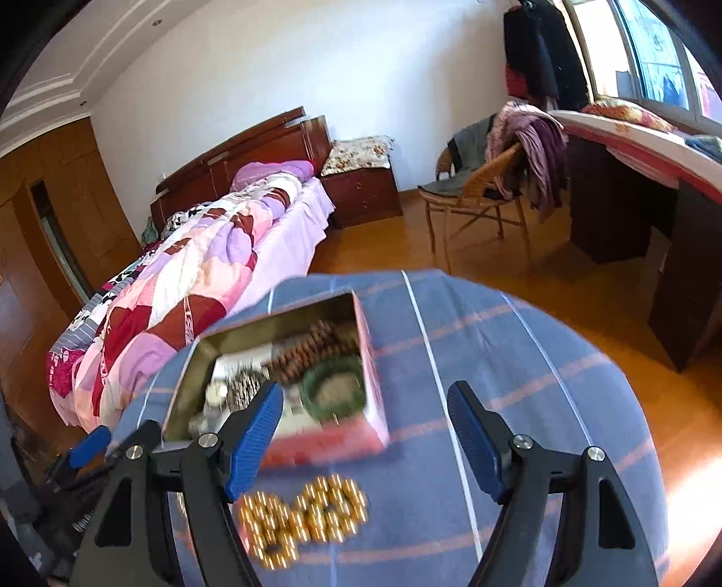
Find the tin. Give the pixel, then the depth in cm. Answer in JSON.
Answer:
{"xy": [325, 444], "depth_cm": 16.9}

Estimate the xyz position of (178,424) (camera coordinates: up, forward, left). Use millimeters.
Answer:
(-109, 205, 178)

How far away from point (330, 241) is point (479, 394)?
188.4 cm

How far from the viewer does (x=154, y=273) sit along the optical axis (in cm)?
82.0

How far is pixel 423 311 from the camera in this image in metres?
0.274

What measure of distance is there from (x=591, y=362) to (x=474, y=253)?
1.336 meters

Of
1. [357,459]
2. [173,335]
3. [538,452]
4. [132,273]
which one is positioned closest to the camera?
[538,452]

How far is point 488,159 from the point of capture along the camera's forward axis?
85.1cm

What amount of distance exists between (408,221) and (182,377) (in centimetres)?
188.7

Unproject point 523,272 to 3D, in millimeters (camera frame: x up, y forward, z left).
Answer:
(186, 1168, -764)

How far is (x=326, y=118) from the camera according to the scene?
72.63 inches

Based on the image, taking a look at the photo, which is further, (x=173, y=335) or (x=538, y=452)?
(x=173, y=335)

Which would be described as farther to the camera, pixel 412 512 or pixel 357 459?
pixel 357 459

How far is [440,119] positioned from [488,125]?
3.366ft

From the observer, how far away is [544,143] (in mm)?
689

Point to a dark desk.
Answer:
[632,203]

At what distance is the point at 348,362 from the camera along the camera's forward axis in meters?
0.237

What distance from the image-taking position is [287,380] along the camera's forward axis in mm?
248

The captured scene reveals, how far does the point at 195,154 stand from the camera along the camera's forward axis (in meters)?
2.001
